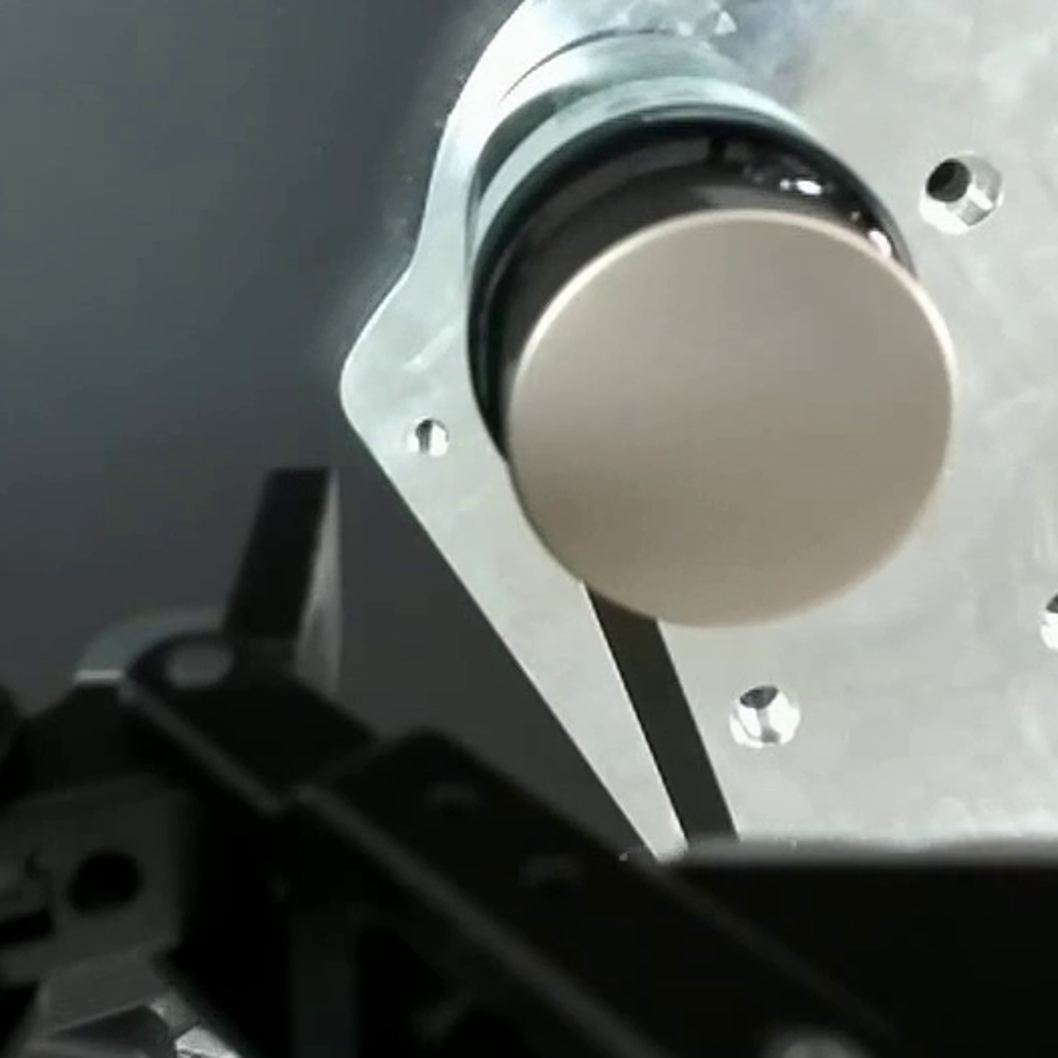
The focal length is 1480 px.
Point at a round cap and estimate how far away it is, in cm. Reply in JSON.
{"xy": [731, 357], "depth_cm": 17.0}
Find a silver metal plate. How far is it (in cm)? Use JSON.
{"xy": [936, 49], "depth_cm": 27.7}
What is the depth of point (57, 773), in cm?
11.0
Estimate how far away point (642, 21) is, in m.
0.275
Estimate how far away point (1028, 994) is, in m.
0.085
